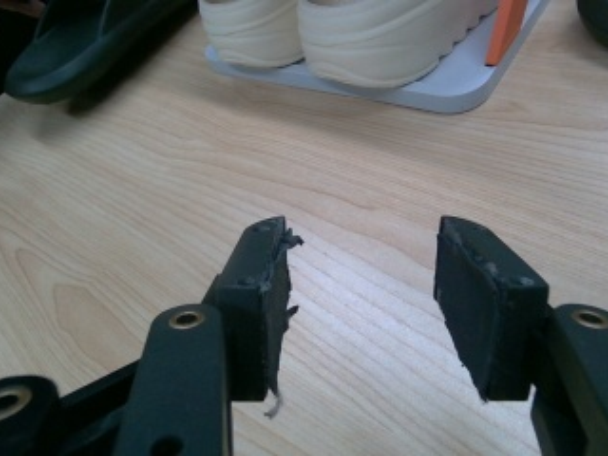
[request] Camera-to-spot at [449, 339] range?
[reply] 6.4in
[request] Camera-to-spot at [18, 126] range?
[reply] 16.2in
[request] Camera-to-spot at [436, 211] range?
[reply] 7.8in
[request] Camera-to-spot at [265, 130] range?
[reply] 11.1in
[request] Camera-to-spot at [420, 331] range?
[reply] 6.6in
[request] Camera-to-spot at [420, 37] range?
[reply] 8.8in
[request] For this image, determine the depth of the spot at [69, 132].
[reply] 14.6in
[request] how far is the spot at [436, 211] from the spot at [265, 130] in real life
[reply] 5.4in
